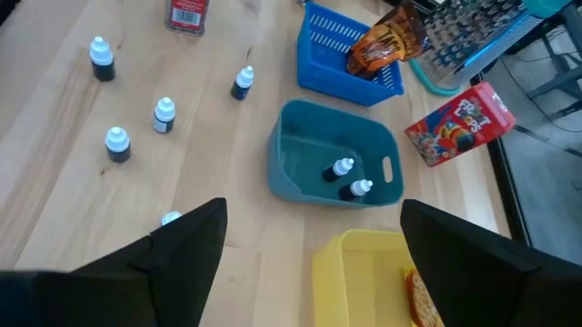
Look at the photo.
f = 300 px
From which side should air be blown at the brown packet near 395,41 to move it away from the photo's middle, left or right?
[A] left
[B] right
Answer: A
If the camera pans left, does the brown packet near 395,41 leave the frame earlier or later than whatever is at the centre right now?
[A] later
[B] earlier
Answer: B
